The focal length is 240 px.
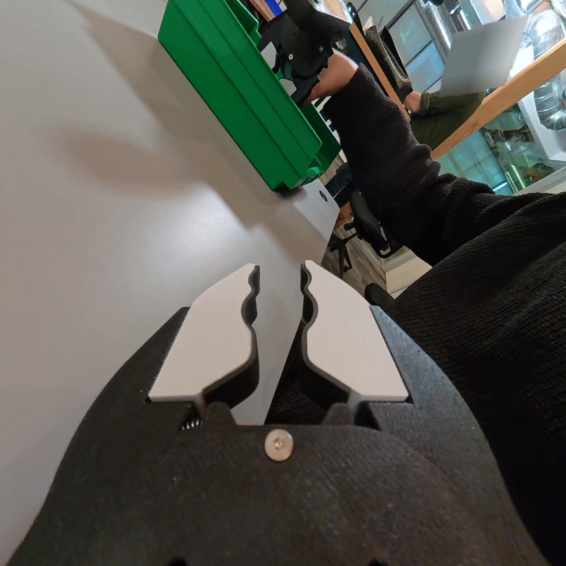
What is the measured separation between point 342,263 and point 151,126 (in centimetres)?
210.6

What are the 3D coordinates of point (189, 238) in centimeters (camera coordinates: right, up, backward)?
(-8.1, 3.9, -20.5)

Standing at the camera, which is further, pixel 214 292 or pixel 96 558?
pixel 214 292

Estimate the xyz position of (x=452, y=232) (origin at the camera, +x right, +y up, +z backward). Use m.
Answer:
(0.267, 0.079, -0.373)

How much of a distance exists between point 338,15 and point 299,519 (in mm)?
434

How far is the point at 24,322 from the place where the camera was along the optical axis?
4.23 inches

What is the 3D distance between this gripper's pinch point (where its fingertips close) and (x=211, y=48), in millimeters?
362

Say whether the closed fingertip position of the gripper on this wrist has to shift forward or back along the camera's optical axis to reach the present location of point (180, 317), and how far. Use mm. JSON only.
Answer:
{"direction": "back", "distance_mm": 55}

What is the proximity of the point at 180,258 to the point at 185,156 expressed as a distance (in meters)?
0.140

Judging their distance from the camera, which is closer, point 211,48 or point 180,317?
point 180,317

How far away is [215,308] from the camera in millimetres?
93

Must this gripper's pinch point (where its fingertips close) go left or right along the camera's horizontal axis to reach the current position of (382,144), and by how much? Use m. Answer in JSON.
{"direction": "right", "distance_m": 0.164}

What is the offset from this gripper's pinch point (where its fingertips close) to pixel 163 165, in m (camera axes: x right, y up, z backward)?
(-0.112, 0.101, -0.081)

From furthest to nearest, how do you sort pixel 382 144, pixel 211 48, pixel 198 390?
pixel 382 144 > pixel 211 48 > pixel 198 390

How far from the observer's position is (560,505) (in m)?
0.144

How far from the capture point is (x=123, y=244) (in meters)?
0.159

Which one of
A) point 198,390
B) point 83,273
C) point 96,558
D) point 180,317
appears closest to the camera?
point 96,558

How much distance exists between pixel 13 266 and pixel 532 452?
0.329 meters

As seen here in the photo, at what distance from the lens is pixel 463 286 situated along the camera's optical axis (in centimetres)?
26.2

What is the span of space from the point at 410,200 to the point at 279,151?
0.757 feet

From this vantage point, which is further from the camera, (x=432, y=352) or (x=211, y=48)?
(x=211, y=48)

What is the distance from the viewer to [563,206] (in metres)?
0.254

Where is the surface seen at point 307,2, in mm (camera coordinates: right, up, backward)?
(25, 287, -243)

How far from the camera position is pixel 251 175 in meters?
0.355

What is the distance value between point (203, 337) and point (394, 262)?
4370 mm

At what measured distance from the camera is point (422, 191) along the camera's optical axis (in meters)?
0.387

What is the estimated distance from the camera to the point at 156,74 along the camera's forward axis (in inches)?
11.63
